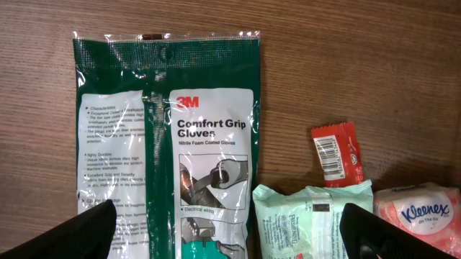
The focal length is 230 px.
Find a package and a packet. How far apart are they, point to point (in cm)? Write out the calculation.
Package: pixel (335, 139), depth ≈ 17.8 cm
Packet: pixel (202, 99), depth ≈ 17.7 cm
Gap across the image ≈ 10.5 cm
Depth gap = 17.8 - 17.7 = 0.1 cm
Distance = √(gap across the image² + depth gap²) = √(10.5² + 0.1²) = 10.5 cm
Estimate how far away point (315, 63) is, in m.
0.186
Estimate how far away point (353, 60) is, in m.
0.186
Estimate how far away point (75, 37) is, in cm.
18.4
